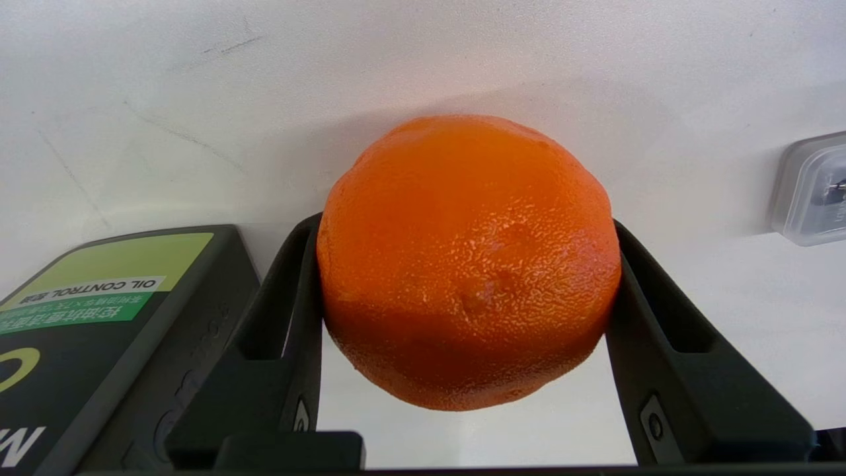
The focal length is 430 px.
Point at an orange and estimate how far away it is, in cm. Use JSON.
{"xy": [467, 261], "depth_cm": 7.9}
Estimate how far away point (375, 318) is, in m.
0.084
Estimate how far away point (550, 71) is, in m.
0.128
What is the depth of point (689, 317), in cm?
8.6
